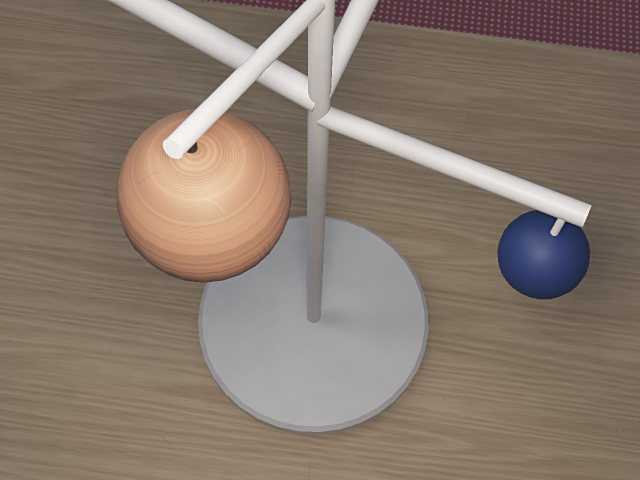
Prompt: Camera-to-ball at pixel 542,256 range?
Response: 37.9 centimeters

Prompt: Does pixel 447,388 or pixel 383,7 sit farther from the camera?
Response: Pixel 383,7

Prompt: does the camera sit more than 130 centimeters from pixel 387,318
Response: No

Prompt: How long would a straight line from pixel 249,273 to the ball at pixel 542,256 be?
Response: 28.7 centimeters

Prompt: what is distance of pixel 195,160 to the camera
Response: 26.9 centimeters

